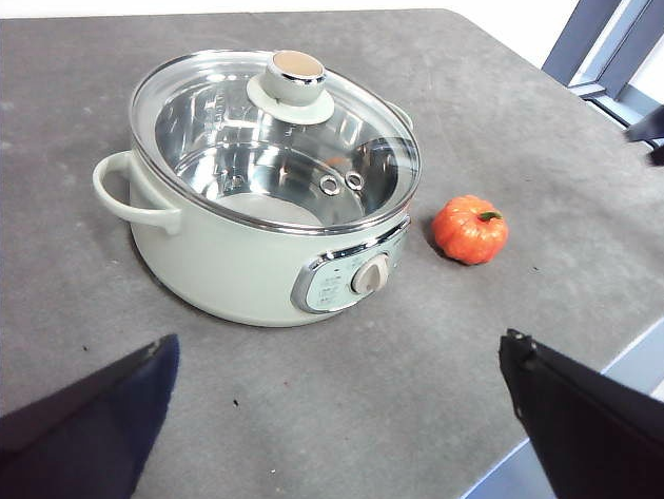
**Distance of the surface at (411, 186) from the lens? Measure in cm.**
40.0 centimeters

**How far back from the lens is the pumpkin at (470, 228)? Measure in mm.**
517 millimeters

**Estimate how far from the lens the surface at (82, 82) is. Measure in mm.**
600 millimeters

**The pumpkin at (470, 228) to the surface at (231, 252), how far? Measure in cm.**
28.3 centimeters

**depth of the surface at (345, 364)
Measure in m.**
0.422 meters

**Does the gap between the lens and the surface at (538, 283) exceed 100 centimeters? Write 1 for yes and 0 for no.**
0

